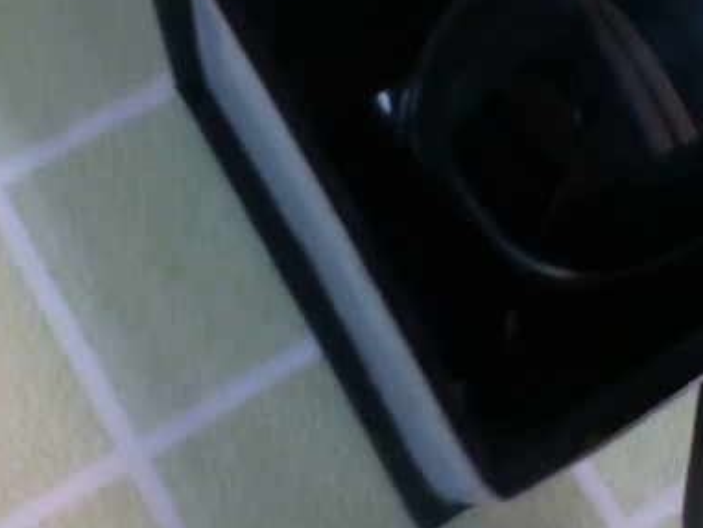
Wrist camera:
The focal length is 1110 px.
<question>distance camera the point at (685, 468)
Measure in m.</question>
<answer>The point at (685, 468) sits about 0.146 m away.</answer>
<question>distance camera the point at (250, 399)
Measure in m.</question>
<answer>The point at (250, 399) sits about 0.146 m away.</answer>
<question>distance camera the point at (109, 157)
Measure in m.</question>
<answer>The point at (109, 157) sits about 0.152 m away.</answer>
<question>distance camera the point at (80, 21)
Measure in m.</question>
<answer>The point at (80, 21) sits about 0.156 m away.</answer>
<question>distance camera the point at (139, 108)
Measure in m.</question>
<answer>The point at (139, 108) sits about 0.153 m away.</answer>
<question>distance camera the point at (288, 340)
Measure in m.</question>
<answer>The point at (288, 340) sits about 0.147 m away.</answer>
